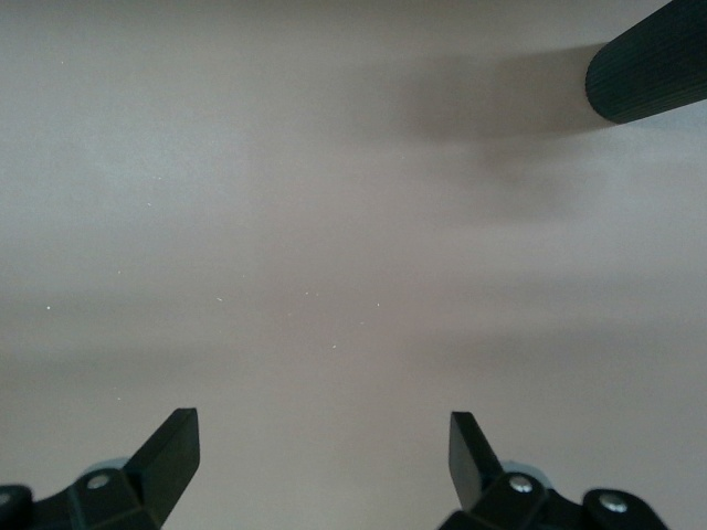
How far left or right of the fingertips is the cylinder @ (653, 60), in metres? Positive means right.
0.272
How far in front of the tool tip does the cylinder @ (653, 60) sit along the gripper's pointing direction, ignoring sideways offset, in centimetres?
22.9
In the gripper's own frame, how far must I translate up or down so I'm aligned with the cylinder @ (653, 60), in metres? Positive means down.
-0.215
